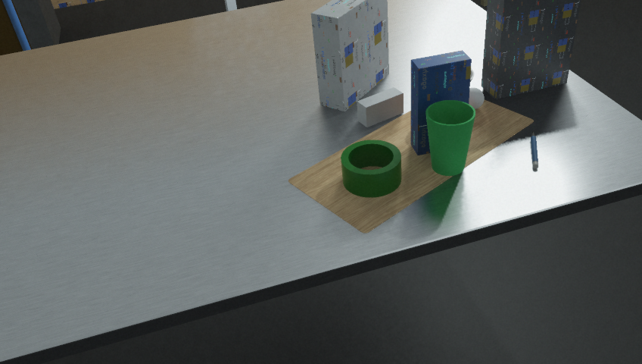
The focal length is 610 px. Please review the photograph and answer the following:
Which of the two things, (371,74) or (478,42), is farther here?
(478,42)

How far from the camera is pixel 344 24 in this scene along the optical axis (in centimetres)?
115.5

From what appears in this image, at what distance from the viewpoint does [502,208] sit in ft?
3.200

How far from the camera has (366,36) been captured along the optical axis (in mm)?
1235

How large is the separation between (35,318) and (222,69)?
0.761m

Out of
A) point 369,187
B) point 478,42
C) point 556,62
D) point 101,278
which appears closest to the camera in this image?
point 101,278

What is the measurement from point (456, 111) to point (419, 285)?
0.992m

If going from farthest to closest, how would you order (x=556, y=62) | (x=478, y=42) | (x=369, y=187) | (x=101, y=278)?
(x=478, y=42) > (x=556, y=62) > (x=369, y=187) > (x=101, y=278)

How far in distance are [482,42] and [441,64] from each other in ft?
1.620

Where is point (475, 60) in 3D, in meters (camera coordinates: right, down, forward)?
(0.347, -0.273, 1.379)

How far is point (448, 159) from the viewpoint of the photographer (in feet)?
3.367

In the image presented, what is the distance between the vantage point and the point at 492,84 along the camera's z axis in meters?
1.233

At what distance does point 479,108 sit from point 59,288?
0.823 m

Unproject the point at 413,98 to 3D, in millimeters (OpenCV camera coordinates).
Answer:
(160, -143, 1060)

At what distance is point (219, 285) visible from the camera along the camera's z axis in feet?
2.939

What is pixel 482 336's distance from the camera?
175.3cm

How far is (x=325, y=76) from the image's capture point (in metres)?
1.229

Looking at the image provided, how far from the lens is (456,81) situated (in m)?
1.032

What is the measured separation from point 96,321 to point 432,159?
589mm

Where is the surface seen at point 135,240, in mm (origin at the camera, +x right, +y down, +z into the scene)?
(-299, 95, 991)

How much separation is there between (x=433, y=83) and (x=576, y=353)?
3.428 feet

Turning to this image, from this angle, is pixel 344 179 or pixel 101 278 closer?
pixel 101 278
